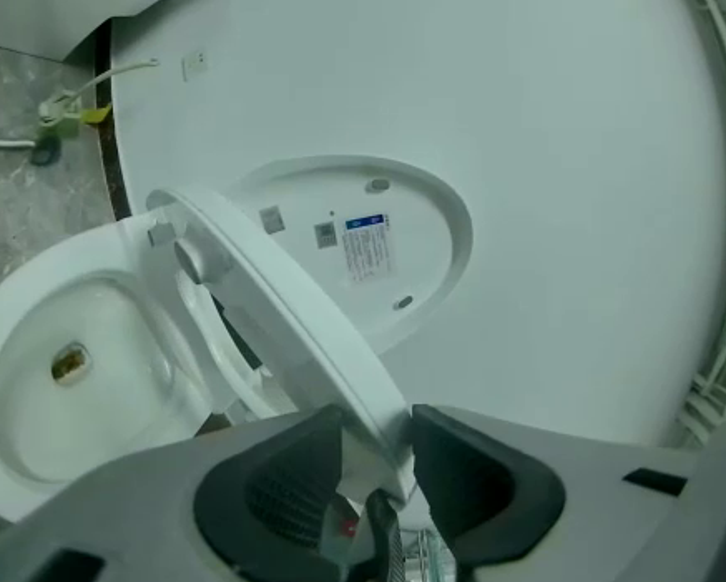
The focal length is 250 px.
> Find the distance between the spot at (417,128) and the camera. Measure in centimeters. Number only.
48.4
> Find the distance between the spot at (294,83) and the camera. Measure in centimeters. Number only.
46.3
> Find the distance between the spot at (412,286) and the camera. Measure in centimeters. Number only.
56.7
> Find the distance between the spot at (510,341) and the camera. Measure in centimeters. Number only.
66.1
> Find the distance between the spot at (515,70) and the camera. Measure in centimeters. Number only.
41.0
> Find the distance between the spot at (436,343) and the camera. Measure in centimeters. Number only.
66.3
